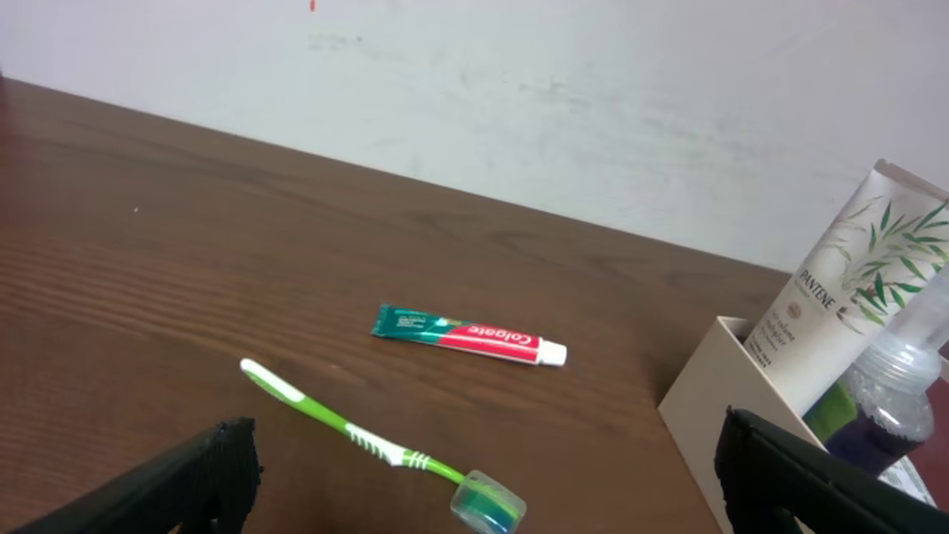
toward the tube located at 853,282, the camera-relative depth direction for the toothpaste located at 469,334: closer
the on-screen vertical direction for getting the tube located at 853,282 to the toothbrush located at 371,436 is down
If the tube located at 853,282 were picked up and set down at the toothbrush located at 371,436, it would have traveled across the image to the left.
the on-screen vertical direction for getting the toothbrush located at 371,436 to the toothpaste located at 469,334 is up
To reach the tube located at 853,282, the toothpaste located at 469,334 would have to move horizontally in the image, toward the right.
